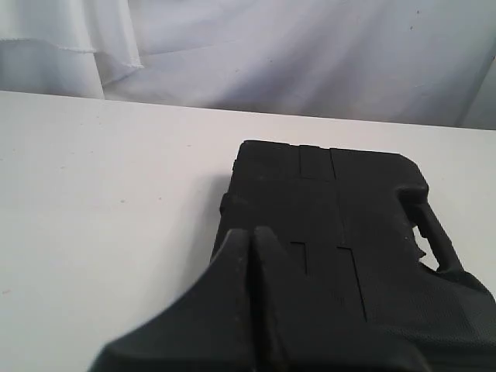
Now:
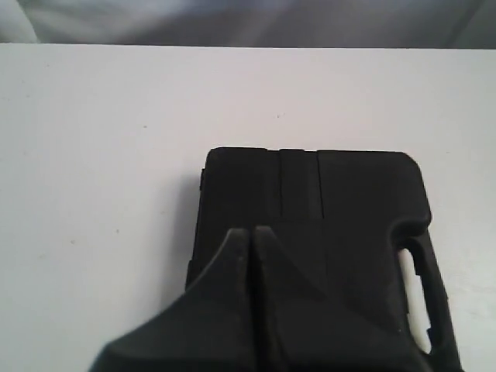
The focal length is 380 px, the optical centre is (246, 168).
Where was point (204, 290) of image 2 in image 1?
on the gripper
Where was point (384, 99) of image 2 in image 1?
[385, 145]
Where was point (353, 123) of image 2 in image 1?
hidden
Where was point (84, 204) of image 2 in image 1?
[134, 183]
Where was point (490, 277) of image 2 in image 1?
[494, 255]
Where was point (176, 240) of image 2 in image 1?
[208, 209]
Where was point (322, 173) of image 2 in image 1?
[334, 158]
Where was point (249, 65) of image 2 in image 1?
[275, 122]
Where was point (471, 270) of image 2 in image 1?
[475, 249]
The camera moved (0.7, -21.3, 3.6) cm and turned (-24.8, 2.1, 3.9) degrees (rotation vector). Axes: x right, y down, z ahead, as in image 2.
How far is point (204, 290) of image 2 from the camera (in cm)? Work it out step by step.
Same point in image 1: it moves with the camera, so can't triangulate
Depth by eye: about 7.9 cm
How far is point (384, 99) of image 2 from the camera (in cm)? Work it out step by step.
Same point in image 1: (385, 145)
Lens distortion: small
Without the rotation = (385, 145) rotated by (24.8, -2.1, -3.9) degrees = (379, -45)
Shift in y = -45 - 99 = -144 px
Pixels from centre = -45 - 168 = -213 px
Depth = (focal length * move down - pixels from centre * move ahead) / shift = (380 * (-21.3) - (-213) * 3.6) / (-144) = (-8094 - (-766.8)) / (-144) = -7327.2 / (-144) = 50.9 cm
